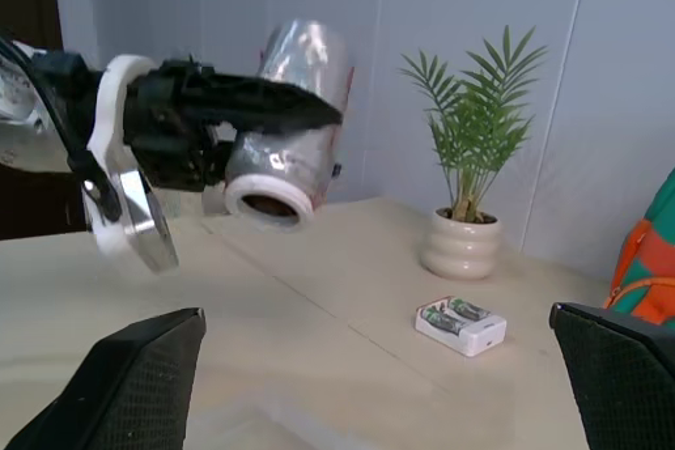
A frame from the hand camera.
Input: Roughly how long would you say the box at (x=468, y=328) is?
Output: 8.2 centimeters
